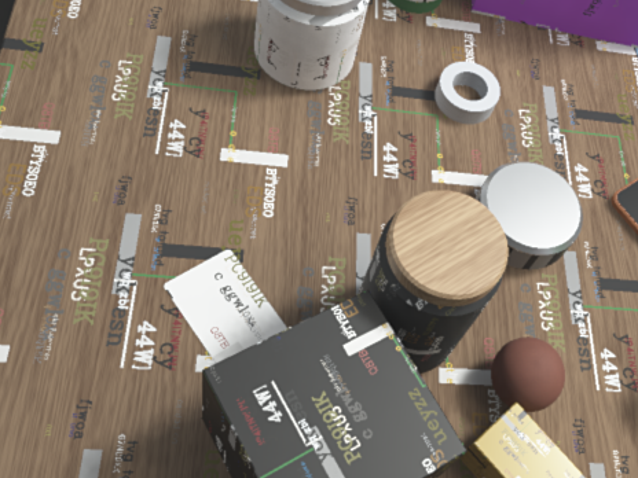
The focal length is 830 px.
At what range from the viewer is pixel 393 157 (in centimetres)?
67.9

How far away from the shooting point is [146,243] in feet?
2.027

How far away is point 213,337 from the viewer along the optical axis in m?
0.590

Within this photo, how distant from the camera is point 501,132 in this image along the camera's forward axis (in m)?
0.705

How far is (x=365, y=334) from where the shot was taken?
497mm

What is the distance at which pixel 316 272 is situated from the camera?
62.3cm
